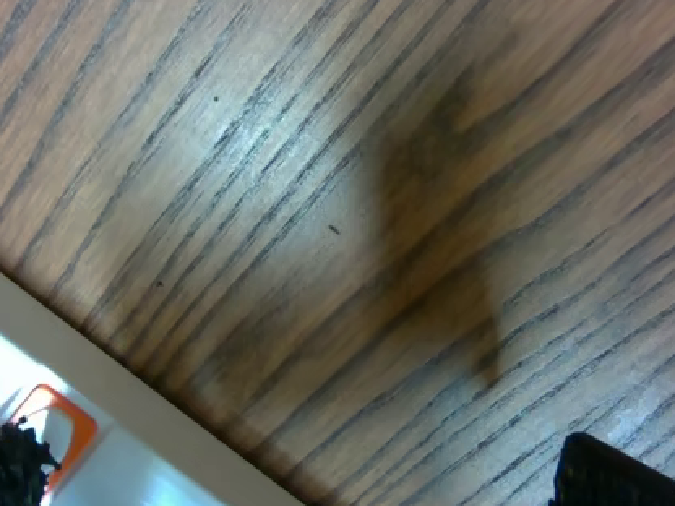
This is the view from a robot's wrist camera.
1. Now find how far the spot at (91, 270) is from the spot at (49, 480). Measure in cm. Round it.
About 4 cm
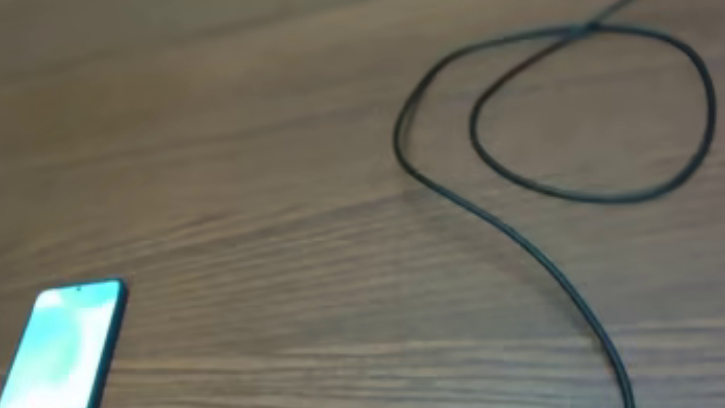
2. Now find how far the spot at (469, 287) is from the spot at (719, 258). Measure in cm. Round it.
About 14 cm
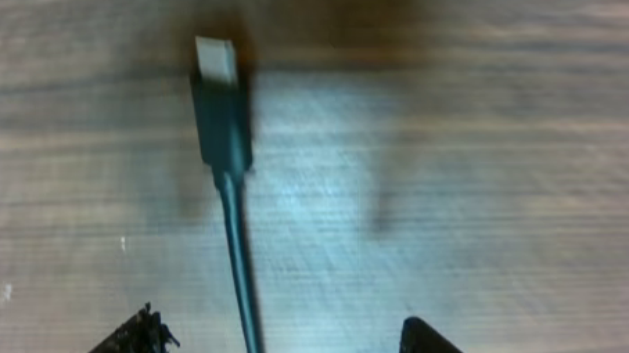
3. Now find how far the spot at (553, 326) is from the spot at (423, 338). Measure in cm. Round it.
About 7 cm
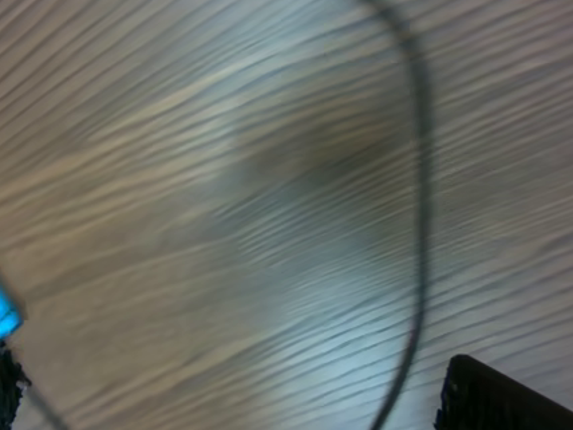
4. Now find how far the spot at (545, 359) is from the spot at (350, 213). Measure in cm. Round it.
About 15 cm
